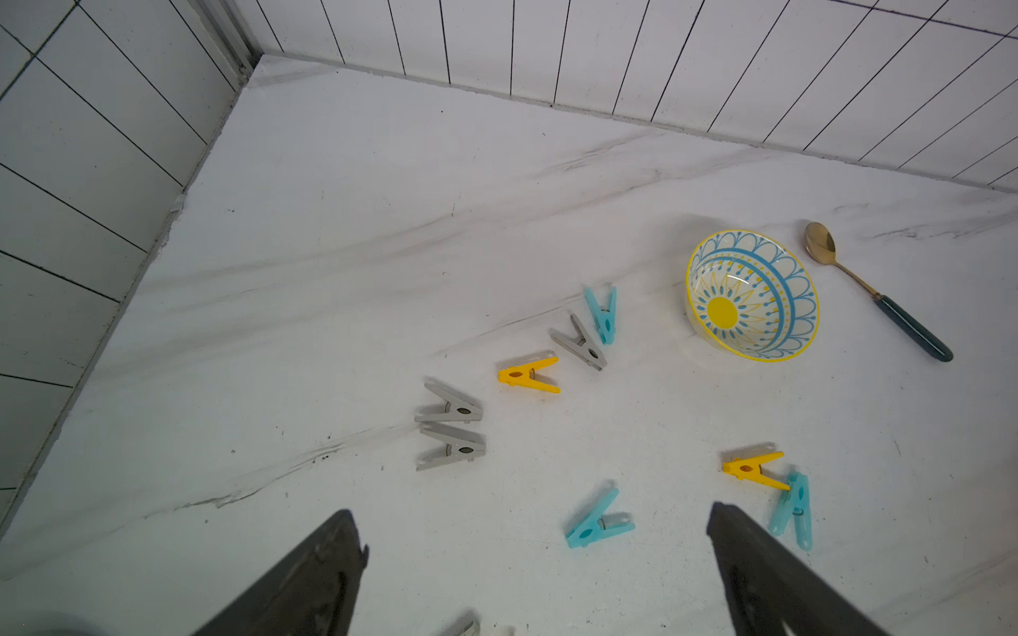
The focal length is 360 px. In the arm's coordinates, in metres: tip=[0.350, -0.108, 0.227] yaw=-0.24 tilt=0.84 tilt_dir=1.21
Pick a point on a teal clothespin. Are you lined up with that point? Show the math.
Teal clothespin: at (602, 314)
Where the gripper would land if lowered vertically: (492, 483)
Gap right in the image ~ 0.102 m
Gap up in the image ~ 0.139 m
Image right, in the arm's axes = (cos(yaw), sin(yaw)) = (cos(-0.24), sin(-0.24)) = (0.971, -0.238)
Image up, in the arm's axes = (-sin(yaw), cos(yaw)) = (0.238, 0.971)
Move = gap right * image right + gap up * image up = 0.102 * (0.971, -0.238) + 0.139 * (0.238, 0.971) = (0.132, 0.111) m
New position = tip + move = (0.350, -0.108) + (0.132, 0.111) = (0.482, 0.003) m
Distance to move = sqrt(0.132**2 + 0.111**2) = 0.172 m
Lined up (within 0.02 m)? 0.172 >= 0.02, so no
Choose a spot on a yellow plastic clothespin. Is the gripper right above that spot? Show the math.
Yellow plastic clothespin: at (744, 469)
Where the gripper would land if lowered vertically: (492, 483)
Gap right in the image ~ 0.219 m
Gap up in the image ~ 0.008 m
Image right, in the arm's axes = (cos(yaw), sin(yaw)) = (cos(-0.24), sin(-0.24)) = (0.971, -0.238)
Image up, in the arm's axes = (-sin(yaw), cos(yaw)) = (0.238, 0.971)
Move = gap right * image right + gap up * image up = 0.219 * (0.971, -0.238) + 0.008 * (0.238, 0.971) = (0.215, -0.044) m
New position = tip + move = (0.350, -0.108) + (0.215, -0.044) = (0.565, -0.152) m
Distance to move = sqrt(0.215**2 + (-0.044)**2) = 0.219 m
Lined up (within 0.02 m)? 0.219 >= 0.02, so no
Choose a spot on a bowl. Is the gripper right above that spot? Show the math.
Bowl: at (751, 294)
Where the gripper would land if lowered vertically: (492, 483)
Gap right in the image ~ 0.254 m
Gap up in the image ~ 0.161 m
Image right, in the arm's axes = (cos(yaw), sin(yaw)) = (cos(-0.24), sin(-0.24)) = (0.971, -0.238)
Image up, in the arm's axes = (-sin(yaw), cos(yaw)) = (0.238, 0.971)
Move = gap right * image right + gap up * image up = 0.254 * (0.971, -0.238) + 0.161 * (0.238, 0.971) = (0.285, 0.096) m
New position = tip + move = (0.350, -0.108) + (0.285, 0.096) = (0.635, -0.012) m
Distance to move = sqrt(0.285**2 + 0.096**2) = 0.301 m
Lined up (within 0.02 m)? 0.301 >= 0.02, so no
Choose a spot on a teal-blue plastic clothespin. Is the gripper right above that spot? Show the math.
Teal-blue plastic clothespin: at (793, 506)
Where the gripper would land if lowered vertically: (492, 483)
Gap right in the image ~ 0.252 m
Gap up in the image ~ -0.020 m
Image right, in the arm's axes = (cos(yaw), sin(yaw)) = (cos(-0.24), sin(-0.24)) = (0.971, -0.238)
Image up, in the arm's axes = (-sin(yaw), cos(yaw)) = (0.238, 0.971)
Move = gap right * image right + gap up * image up = 0.252 * (0.971, -0.238) + (-0.020) * (0.238, 0.971) = (0.240, -0.079) m
New position = tip + move = (0.350, -0.108) + (0.240, -0.079) = (0.590, -0.187) m
Distance to move = sqrt(0.240**2 + (-0.079)**2) = 0.253 m
Lined up (within 0.02 m)? 0.253 >= 0.02, so no
